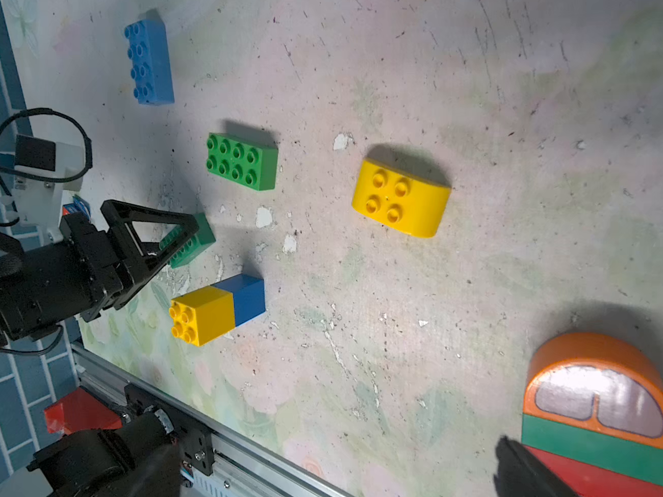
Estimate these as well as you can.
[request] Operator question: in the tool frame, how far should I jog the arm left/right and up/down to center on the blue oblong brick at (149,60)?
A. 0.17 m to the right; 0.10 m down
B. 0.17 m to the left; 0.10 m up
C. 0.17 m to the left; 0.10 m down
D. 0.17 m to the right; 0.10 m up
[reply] B.
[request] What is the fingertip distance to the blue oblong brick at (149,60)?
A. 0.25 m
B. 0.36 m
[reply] B.
